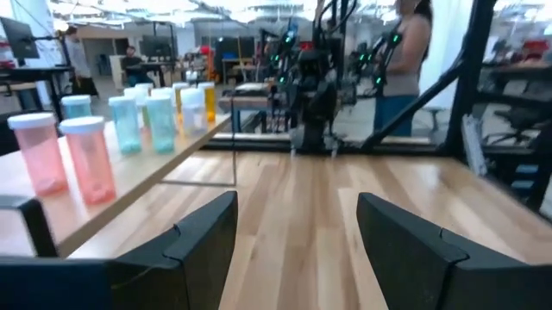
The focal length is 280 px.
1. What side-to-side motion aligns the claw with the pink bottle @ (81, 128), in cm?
15.1cm to the left
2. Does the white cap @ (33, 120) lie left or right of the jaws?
left
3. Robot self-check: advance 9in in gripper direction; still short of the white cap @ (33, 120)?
no
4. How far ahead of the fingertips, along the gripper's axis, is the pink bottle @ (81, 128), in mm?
approximately 96mm
